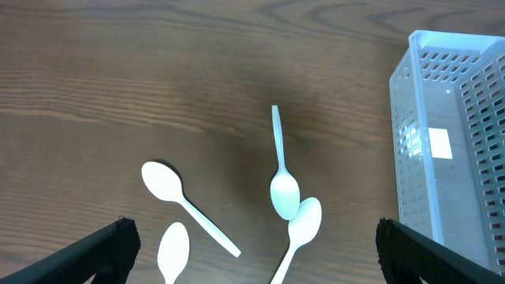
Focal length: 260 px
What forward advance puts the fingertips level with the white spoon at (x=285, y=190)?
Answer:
7.7 inches
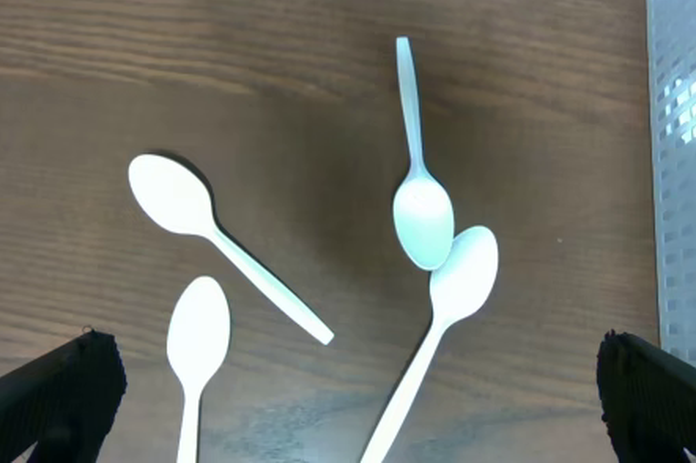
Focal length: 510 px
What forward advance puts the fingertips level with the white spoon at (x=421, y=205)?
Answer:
8.2 inches
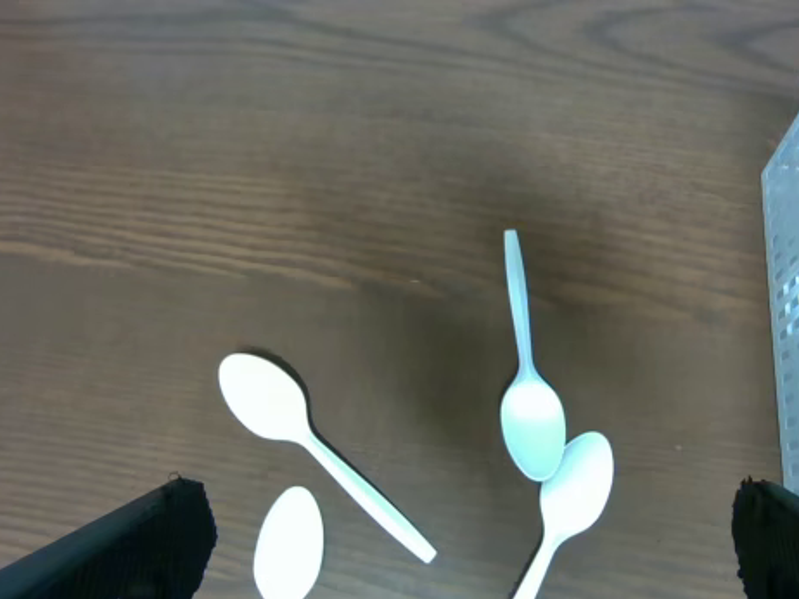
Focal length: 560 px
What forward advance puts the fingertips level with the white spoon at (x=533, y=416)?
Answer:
7.7 inches
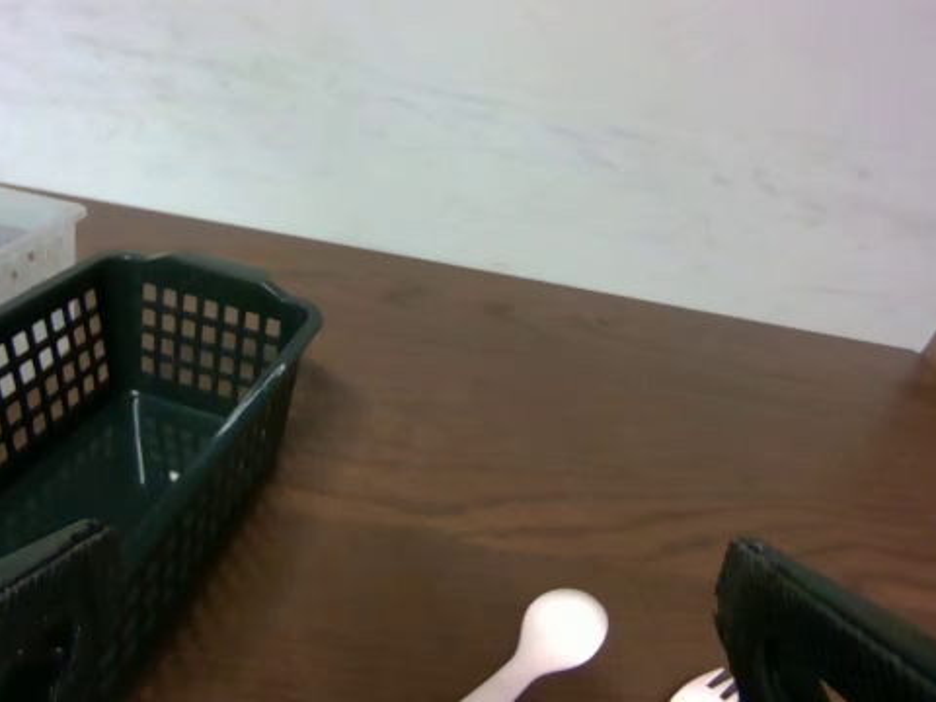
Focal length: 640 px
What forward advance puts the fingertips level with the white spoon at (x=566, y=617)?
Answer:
5.5 inches
